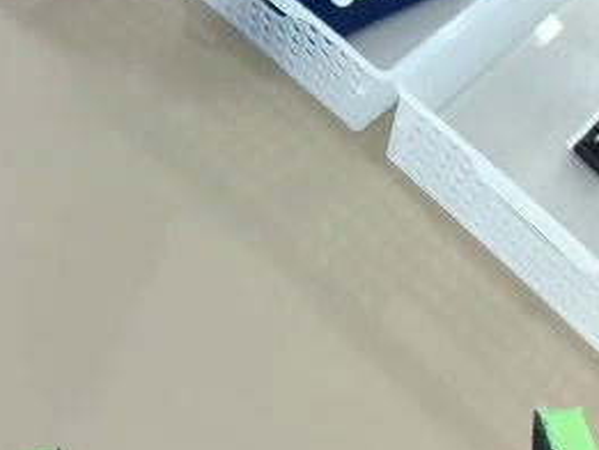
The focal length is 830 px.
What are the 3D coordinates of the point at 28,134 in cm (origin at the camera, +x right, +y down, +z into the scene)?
(-16.3, -5.5, 48.4)

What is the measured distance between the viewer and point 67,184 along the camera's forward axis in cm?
47.3

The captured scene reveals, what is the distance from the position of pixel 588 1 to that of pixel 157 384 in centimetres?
43.6

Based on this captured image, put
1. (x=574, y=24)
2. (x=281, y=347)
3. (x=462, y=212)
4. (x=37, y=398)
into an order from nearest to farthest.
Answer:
(x=37, y=398) → (x=281, y=347) → (x=462, y=212) → (x=574, y=24)

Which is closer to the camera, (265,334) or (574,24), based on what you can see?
(265,334)

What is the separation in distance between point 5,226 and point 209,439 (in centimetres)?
16.8

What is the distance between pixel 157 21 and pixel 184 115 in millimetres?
77

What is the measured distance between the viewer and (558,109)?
0.553 metres

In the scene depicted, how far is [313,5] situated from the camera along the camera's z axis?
51.7 cm

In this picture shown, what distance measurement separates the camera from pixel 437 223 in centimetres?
49.9

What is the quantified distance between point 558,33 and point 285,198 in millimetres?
256

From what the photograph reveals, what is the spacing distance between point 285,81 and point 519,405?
24.7 centimetres

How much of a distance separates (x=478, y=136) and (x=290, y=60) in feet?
0.428

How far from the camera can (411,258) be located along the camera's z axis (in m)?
0.486

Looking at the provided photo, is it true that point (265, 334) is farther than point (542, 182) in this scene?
No

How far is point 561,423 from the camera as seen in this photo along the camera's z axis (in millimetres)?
132

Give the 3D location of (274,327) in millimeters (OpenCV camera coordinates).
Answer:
(-14, 56, 454)

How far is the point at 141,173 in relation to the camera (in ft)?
1.586

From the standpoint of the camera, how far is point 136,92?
50.8 centimetres

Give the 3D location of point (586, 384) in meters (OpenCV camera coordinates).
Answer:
(0.170, 0.094, 0.467)

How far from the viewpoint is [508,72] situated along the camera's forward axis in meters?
0.561

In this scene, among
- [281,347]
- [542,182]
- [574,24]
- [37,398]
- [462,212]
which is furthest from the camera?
[574,24]

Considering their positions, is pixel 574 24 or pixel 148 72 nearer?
pixel 148 72
